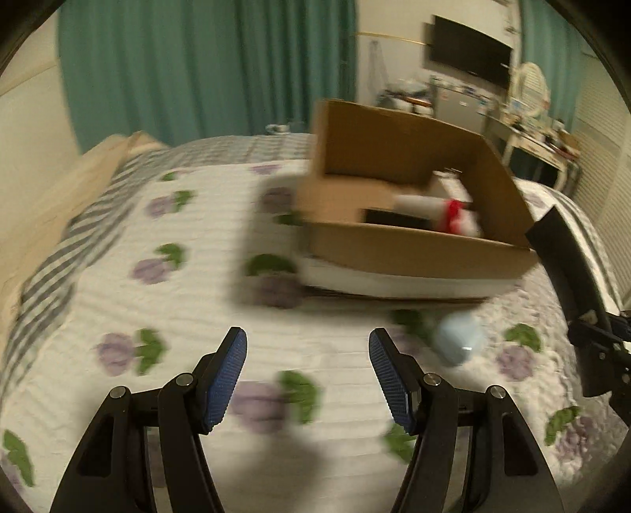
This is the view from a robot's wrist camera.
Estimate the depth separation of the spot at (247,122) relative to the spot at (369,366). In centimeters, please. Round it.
163 centimeters
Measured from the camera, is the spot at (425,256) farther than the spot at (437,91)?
No
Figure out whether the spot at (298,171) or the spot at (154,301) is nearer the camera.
The spot at (154,301)
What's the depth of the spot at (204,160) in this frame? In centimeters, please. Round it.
36 centimeters
